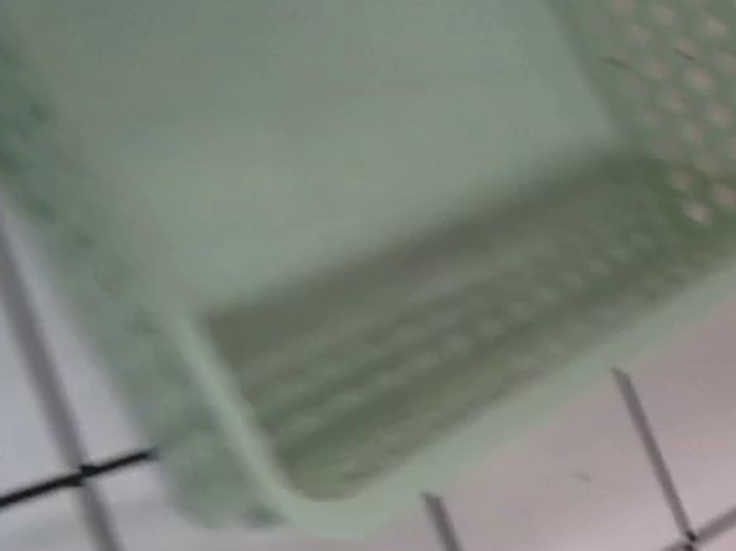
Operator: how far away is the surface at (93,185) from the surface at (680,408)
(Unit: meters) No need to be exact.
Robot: 0.25 meters
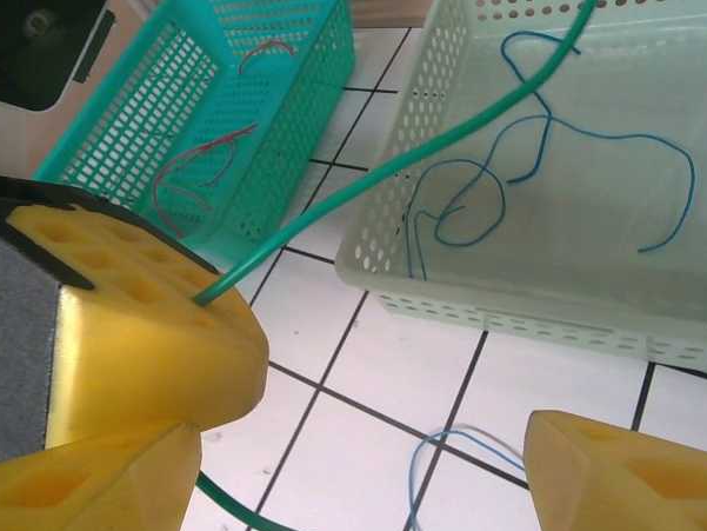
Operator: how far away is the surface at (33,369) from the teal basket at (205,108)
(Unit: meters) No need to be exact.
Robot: 0.56 meters
